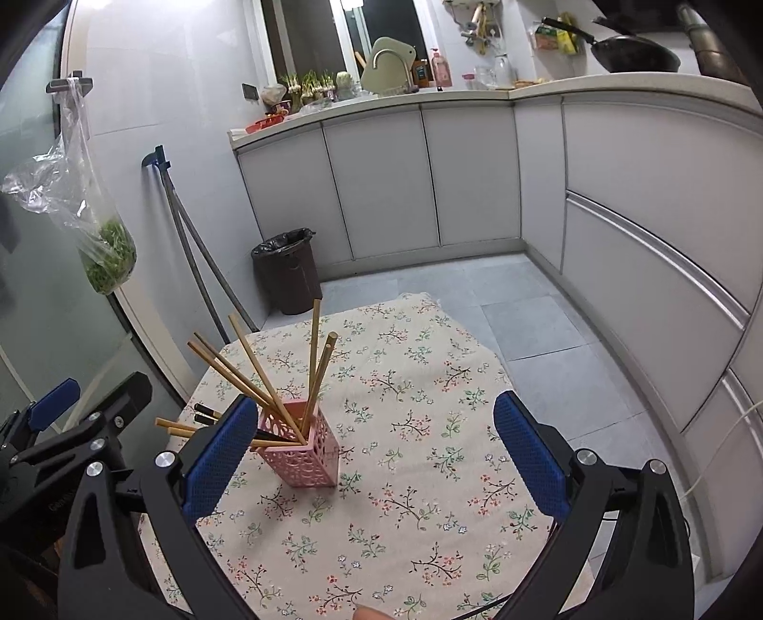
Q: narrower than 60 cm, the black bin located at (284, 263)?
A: Yes
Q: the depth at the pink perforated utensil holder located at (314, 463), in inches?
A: That's 11.8 in.
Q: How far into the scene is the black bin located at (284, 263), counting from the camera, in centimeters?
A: That's 108.3 cm.
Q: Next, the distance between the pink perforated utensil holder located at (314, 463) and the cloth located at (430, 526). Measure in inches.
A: Close to 6.0 in.
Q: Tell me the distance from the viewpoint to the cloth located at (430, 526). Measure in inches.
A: Looks like 10.5 in.
